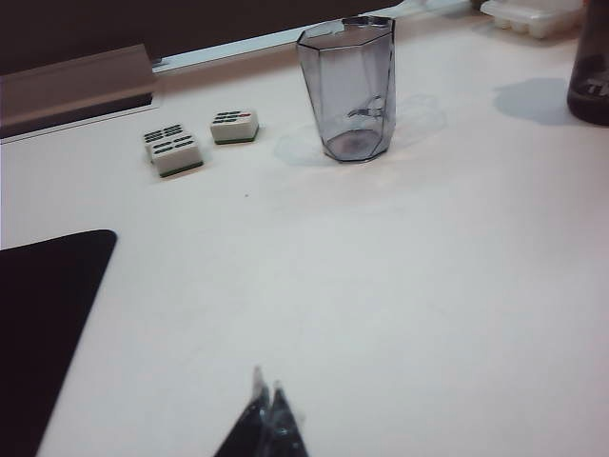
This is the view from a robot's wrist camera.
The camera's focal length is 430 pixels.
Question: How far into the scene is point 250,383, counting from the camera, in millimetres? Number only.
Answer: 228

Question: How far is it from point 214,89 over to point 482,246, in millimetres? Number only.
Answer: 444

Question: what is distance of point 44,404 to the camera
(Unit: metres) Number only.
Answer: 0.236

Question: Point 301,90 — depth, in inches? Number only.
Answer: 21.2

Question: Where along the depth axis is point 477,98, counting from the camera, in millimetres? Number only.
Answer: 444

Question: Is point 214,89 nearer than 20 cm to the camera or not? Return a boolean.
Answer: false

